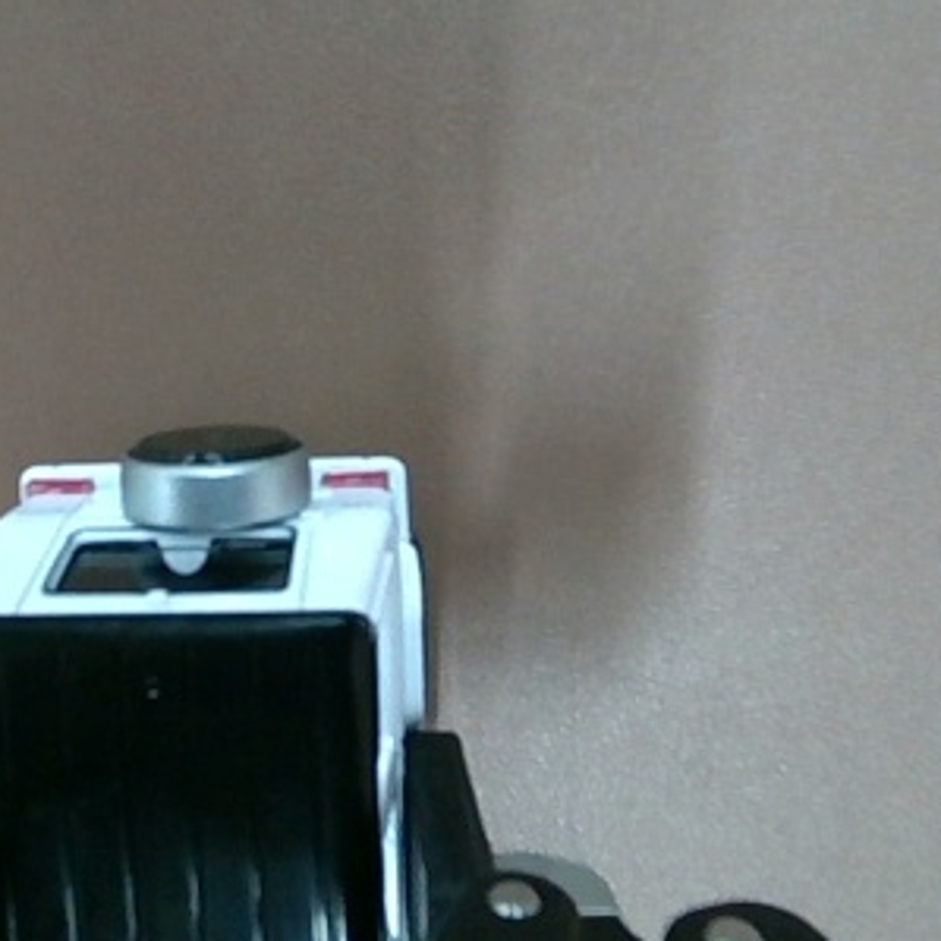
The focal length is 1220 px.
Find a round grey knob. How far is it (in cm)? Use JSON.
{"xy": [215, 479], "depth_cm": 13.1}
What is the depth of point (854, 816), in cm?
16.5
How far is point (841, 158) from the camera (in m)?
0.154
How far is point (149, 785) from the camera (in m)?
0.121
